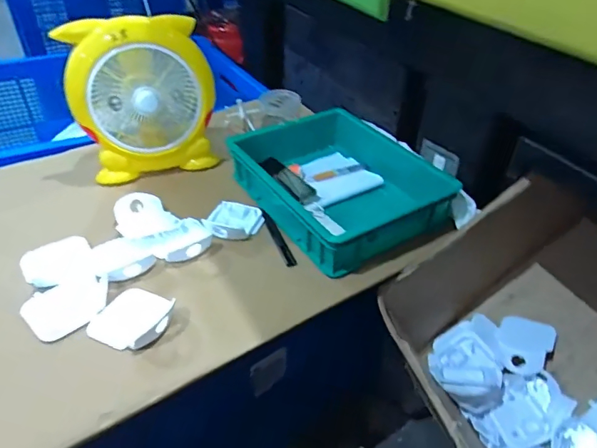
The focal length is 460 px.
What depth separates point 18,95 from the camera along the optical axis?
1388 millimetres

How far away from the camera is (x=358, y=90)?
1056 millimetres

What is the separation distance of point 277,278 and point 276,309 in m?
0.056

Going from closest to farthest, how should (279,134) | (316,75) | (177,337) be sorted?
(177,337) → (279,134) → (316,75)

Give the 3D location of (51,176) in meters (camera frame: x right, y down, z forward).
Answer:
(-0.453, -0.087, 0.853)

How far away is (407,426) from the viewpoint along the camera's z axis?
1.020 m

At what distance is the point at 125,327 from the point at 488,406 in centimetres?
58.9

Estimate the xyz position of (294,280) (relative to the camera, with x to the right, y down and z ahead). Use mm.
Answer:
(-6, 83, 672)

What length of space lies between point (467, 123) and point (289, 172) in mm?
322

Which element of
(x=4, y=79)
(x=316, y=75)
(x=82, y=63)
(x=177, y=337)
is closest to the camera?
(x=177, y=337)

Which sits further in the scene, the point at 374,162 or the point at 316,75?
the point at 316,75

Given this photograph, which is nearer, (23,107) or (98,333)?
(98,333)

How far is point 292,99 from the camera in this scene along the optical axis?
36.45 inches

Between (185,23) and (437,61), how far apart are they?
0.428 m

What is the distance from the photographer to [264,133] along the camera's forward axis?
836mm

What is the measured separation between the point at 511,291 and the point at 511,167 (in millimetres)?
301

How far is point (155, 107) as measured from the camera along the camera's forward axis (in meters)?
0.786

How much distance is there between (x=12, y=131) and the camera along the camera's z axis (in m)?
1.432

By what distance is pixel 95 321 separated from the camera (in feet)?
1.976

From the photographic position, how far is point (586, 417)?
71.6cm

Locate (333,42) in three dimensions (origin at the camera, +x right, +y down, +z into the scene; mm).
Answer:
(83, -431, 1078)

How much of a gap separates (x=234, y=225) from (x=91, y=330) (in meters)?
0.254
